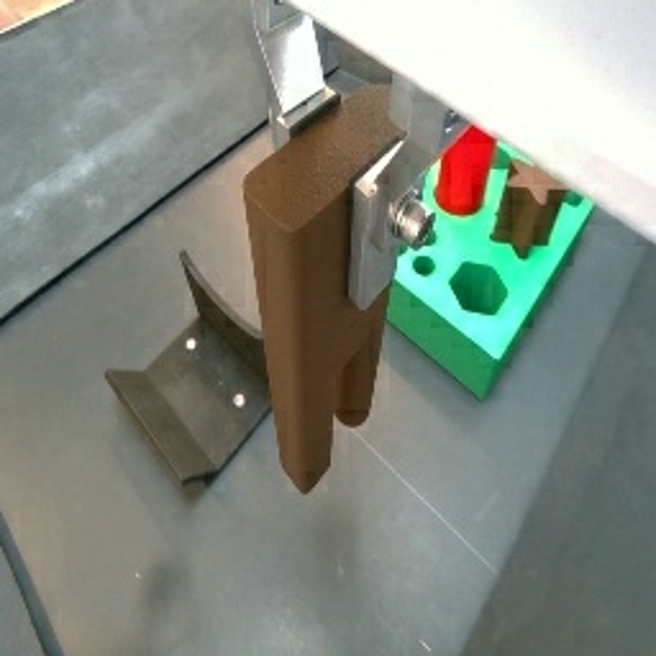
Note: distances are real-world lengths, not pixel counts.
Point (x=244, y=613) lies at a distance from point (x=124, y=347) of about 24.4 cm.
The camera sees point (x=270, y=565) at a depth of 31.0 cm.
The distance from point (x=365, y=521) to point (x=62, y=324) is 36.6 cm.
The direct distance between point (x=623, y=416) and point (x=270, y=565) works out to 29.0 cm.
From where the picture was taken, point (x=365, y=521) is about 32.2 cm away.
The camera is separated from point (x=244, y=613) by 29.4 cm.
